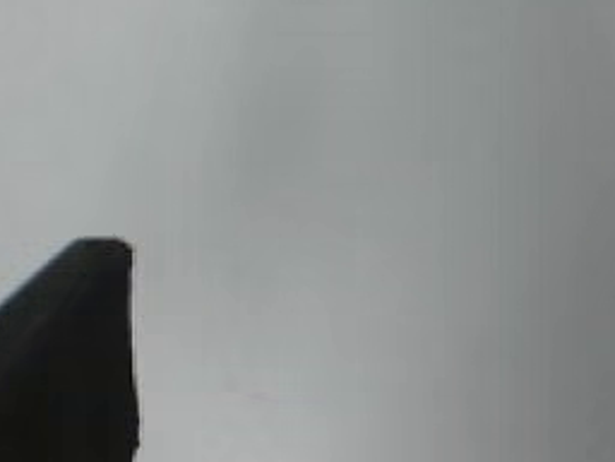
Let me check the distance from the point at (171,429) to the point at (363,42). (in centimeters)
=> 9cm
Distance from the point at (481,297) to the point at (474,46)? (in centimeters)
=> 5cm
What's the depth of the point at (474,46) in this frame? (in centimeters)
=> 24cm
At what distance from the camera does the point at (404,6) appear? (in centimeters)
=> 24cm
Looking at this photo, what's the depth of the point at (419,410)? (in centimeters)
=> 24cm
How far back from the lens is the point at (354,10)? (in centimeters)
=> 24cm
